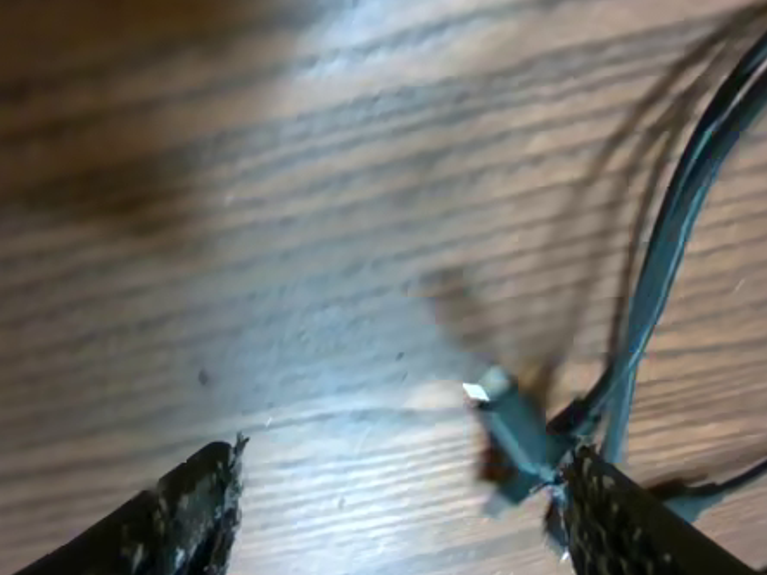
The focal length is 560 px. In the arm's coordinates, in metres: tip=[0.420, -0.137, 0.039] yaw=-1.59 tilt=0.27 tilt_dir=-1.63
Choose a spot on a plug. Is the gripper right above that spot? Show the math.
Plug: pixel (510, 435)
Spot straight below the gripper: (356, 335)
Offset right in the picture: about 0.042 m
Offset up in the picture: about -0.038 m
Picture right, in the arm's axes = (cos(yaw), sin(yaw)) = (cos(-1.59), sin(-1.59)) = (-0.019, -1.000)
Picture up, in the arm's axes = (-sin(yaw), cos(yaw)) = (1.000, -0.019)
Move = offset right * picture right + offset up * picture up = 0.042 * (-0.019, -1.000) + (-0.038) * (1.000, -0.019) = (-0.039, -0.041) m
Goal = tip + move = (0.420, -0.137) + (-0.039, -0.041) = (0.381, -0.178) m
Length of the move = sqrt((-0.039)^2 + (-0.041)^2) = 0.057 m
Lined up (within 0.02 m)? 0.057 >= 0.02, so no
